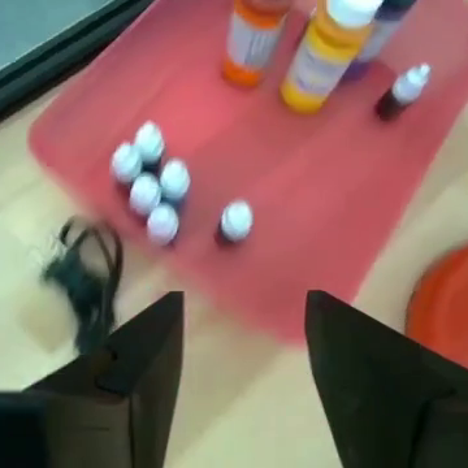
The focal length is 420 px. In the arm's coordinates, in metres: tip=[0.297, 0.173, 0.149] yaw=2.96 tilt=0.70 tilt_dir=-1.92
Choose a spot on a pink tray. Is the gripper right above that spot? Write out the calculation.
Pink tray: at (323, 261)
Where the gripper would land: (178, 353)
Offset right in the picture ≈ 0.096 m
Offset up in the picture ≈ 0.059 m
Picture right, in the arm's axes = (cos(yaw), sin(yaw)) = (cos(2.96), sin(2.96)) = (-0.984, 0.181)
Picture up, in the arm's axes = (-sin(yaw), cos(yaw)) = (-0.181, -0.984)
Move = offset right × picture right + offset up × picture up = 0.096 × (-0.984, 0.181) + 0.059 × (-0.181, -0.984) = (-0.105, -0.041) m
Goal = tip + move = (0.297, 0.173) + (-0.105, -0.041) = (0.192, 0.132) m
Length of the move = √((-0.105)² + (-0.041)²) = 0.113 m
Lined up (within 0.02 m)? 0.113 ≥ 0.02, so no
